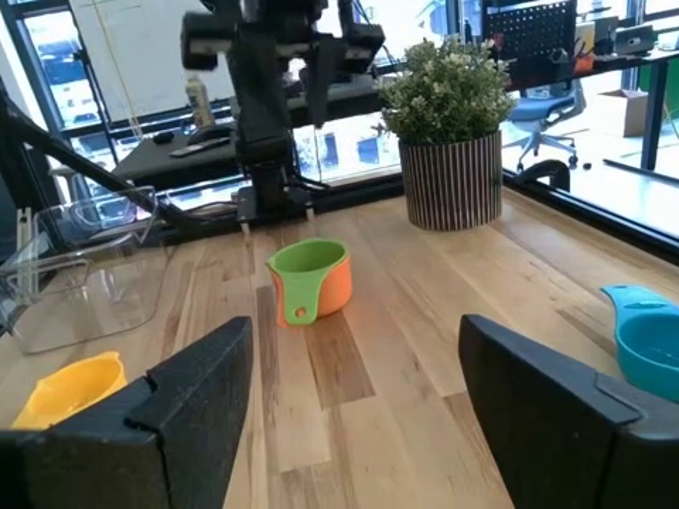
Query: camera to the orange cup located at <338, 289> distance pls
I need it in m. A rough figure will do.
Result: 0.46 metres or so.
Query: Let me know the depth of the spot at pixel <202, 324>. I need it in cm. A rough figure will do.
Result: It's 49 centimetres away.
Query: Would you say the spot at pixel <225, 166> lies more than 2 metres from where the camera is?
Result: no
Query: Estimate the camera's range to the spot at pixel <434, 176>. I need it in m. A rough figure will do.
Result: It's roughly 0.59 metres from the lens.
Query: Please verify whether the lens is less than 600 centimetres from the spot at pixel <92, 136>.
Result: yes
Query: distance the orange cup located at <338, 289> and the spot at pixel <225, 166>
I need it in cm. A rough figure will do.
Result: 73 centimetres or so.
